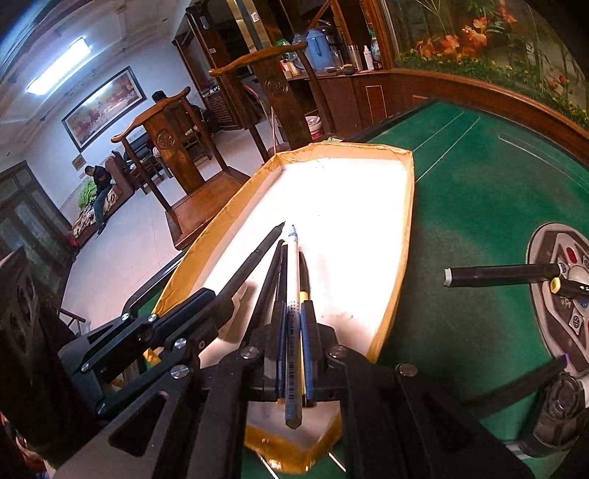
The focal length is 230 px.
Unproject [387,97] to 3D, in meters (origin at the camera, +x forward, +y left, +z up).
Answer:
(1.089, -0.589, 0.931)

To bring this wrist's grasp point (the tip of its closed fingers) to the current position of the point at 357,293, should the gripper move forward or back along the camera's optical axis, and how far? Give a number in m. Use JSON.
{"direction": "forward", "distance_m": 0.041}

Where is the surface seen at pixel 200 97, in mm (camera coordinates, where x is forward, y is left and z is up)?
(3487, 1834, 2950)

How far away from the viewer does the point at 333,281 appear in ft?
0.599

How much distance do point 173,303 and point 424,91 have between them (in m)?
1.416

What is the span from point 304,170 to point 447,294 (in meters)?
0.226

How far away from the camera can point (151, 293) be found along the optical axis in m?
0.236

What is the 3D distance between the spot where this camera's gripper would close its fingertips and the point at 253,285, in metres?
0.077

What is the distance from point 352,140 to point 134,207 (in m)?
3.617

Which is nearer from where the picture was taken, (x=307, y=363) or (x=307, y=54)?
(x=307, y=363)

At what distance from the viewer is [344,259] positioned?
0.192m

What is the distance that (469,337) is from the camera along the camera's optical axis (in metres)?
0.121

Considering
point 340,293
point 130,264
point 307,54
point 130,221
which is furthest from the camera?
point 130,221

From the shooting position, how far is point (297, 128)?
3.109ft

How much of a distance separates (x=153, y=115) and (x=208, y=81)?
11.775 feet

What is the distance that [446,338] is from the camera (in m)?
0.128

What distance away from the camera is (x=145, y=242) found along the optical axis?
79.17 inches

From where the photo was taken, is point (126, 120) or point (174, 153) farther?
point (126, 120)

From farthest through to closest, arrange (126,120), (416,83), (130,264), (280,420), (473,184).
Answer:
(126,120) → (130,264) → (416,83) → (473,184) → (280,420)

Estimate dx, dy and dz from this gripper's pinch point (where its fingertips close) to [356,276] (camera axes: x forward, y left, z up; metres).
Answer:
(0.050, -0.051, 0.012)

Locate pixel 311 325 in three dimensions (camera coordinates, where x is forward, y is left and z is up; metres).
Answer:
(0.095, -0.008, -0.035)

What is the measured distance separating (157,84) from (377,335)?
16.969ft

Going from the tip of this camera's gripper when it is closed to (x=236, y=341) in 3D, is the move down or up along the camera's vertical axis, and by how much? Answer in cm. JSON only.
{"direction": "down", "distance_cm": 3.7}

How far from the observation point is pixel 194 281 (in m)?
0.213

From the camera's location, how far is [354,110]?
1.237 m

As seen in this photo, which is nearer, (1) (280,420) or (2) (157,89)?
(1) (280,420)

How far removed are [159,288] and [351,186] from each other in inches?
10.18
